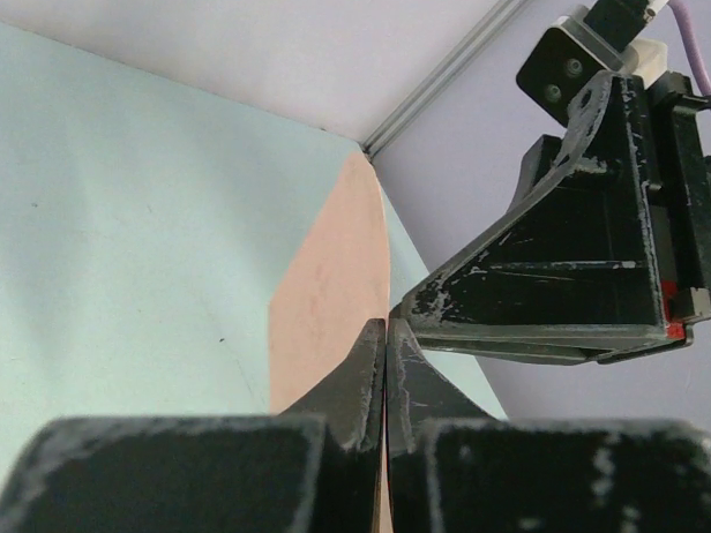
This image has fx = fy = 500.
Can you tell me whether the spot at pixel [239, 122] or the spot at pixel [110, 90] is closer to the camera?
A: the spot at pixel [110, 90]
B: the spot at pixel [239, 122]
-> A
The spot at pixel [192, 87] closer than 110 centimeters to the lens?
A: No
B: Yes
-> B
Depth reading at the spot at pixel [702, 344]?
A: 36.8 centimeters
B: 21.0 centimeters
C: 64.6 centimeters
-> C
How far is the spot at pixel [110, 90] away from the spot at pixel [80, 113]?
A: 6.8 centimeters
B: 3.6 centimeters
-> A
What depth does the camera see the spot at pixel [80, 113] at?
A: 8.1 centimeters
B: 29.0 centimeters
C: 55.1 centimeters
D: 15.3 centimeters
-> C
